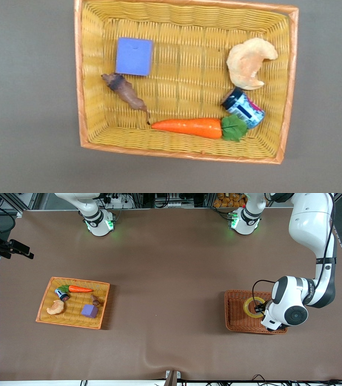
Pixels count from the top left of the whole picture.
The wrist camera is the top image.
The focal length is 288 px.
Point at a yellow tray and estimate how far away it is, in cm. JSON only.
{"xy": [86, 69], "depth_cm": 53.0}
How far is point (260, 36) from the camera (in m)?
0.56
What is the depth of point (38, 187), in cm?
63.7
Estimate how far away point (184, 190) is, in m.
0.62
